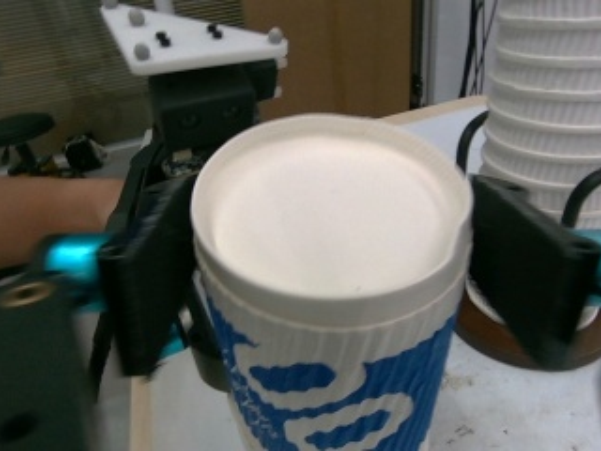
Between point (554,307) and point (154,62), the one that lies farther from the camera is point (154,62).
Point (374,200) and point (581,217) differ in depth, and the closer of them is point (374,200).
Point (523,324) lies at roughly 8 cm from the camera.
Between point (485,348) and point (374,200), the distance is 20 cm.
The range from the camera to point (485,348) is 25 cm.
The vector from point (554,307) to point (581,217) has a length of 15 cm.
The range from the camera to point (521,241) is 8 cm.
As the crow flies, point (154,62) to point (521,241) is 13 cm.
